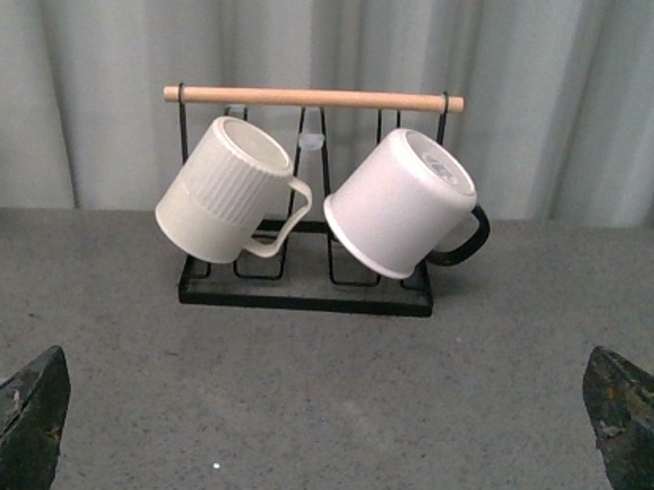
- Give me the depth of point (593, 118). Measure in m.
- Along the camera's viewing axis, point (593, 118) is 0.700 m out.
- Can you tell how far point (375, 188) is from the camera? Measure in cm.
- The estimated depth of point (375, 188) from the camera is 47.8 cm.
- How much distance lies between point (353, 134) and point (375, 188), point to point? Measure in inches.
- Measured in 3D, the distance from point (353, 134) to point (375, 188) is 5.0 in.
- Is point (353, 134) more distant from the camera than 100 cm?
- No
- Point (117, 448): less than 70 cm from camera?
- Yes
